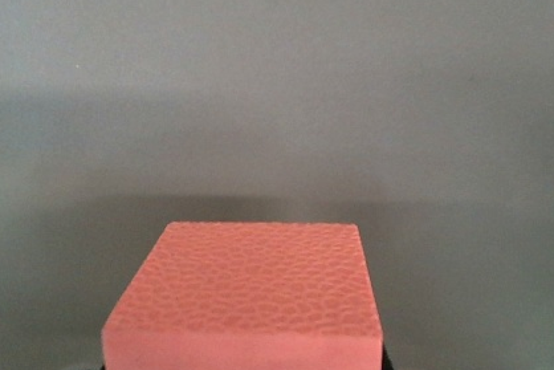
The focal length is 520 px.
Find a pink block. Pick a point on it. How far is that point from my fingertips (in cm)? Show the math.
Where the fingertips would meet: at (258, 353), depth ≈ 16.4 cm
Pink block: at (243, 342), depth ≈ 10.8 cm
Ahead = object depth − fingertip depth = 10.8 − 16.4 = -5.6 cm
Right of the fingertips ≈ 0.0 cm
Down from the fingertips ≈ -2.4 cm
Distance = √(ahead² + right² + down²) = √((-5.6)² + 0.0² + (-2.4)²) = 6.1 cm
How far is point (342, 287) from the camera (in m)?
0.13
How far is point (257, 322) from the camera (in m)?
0.11
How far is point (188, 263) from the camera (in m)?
0.14
